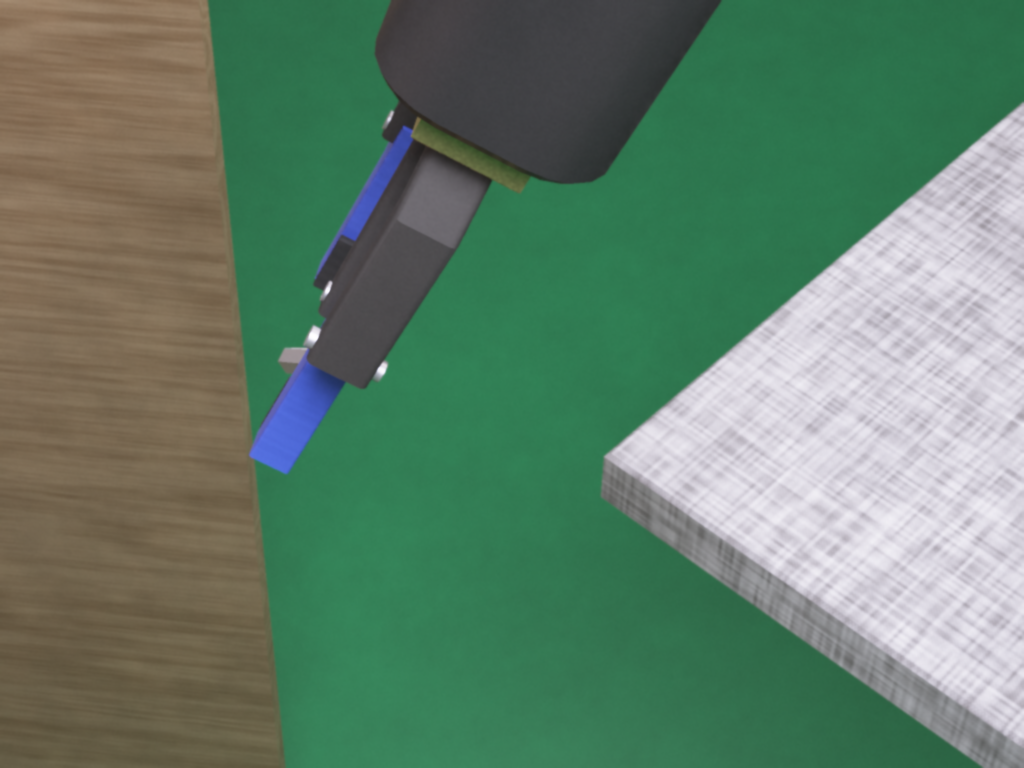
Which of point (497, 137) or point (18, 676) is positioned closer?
point (497, 137)

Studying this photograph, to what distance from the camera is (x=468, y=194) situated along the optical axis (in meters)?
0.400

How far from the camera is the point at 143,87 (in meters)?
0.955

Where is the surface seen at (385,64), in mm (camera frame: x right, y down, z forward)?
(-22, -56, 384)

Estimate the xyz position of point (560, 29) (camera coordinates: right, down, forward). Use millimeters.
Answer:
(8, -59, 367)

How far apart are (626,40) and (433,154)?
4.8 centimetres

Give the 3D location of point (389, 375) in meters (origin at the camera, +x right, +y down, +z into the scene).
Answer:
(-0.104, -0.007, 1.858)

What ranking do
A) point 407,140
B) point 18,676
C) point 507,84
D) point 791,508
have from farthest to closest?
point 18,676, point 791,508, point 407,140, point 507,84

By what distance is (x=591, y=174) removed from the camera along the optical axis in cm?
39.1

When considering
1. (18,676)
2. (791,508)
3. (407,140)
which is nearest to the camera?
(407,140)

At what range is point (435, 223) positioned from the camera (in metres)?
0.400

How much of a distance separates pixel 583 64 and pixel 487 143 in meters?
0.024

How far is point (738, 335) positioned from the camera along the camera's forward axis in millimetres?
1898

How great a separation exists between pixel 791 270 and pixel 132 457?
36.75 inches

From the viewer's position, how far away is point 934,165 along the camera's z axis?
6.727 ft

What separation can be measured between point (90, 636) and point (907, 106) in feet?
3.678

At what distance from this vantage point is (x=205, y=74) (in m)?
0.945

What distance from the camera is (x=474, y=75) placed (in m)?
0.375

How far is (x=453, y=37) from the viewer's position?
37.2 centimetres

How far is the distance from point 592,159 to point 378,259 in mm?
47

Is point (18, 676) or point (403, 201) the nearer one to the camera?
point (403, 201)

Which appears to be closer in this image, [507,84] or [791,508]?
[507,84]

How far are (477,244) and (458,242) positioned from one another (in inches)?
61.74
